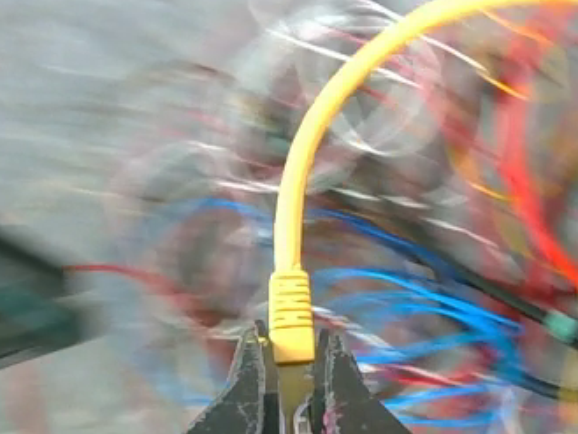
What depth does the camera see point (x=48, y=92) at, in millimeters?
About 492 millimetres.
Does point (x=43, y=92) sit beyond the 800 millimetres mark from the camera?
Nope.
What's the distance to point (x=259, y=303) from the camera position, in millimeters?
About 371 millimetres.
